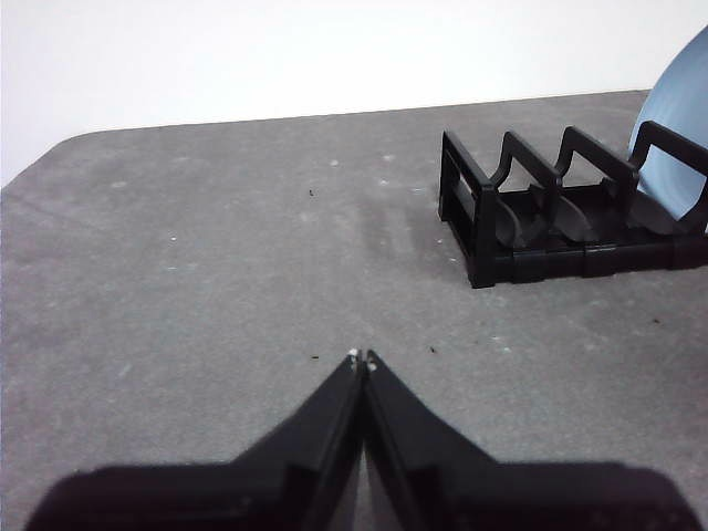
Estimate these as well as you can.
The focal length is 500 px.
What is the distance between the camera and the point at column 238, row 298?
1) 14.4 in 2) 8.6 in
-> 1)
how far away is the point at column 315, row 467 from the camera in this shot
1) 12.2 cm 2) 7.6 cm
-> 2)
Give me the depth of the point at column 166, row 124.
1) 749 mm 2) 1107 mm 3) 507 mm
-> 1)
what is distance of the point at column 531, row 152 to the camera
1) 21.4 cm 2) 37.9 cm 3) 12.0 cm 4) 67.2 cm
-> 2)
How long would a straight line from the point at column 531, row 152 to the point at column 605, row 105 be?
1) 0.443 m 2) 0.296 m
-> 1)
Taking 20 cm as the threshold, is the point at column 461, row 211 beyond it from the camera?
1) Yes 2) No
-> 1)
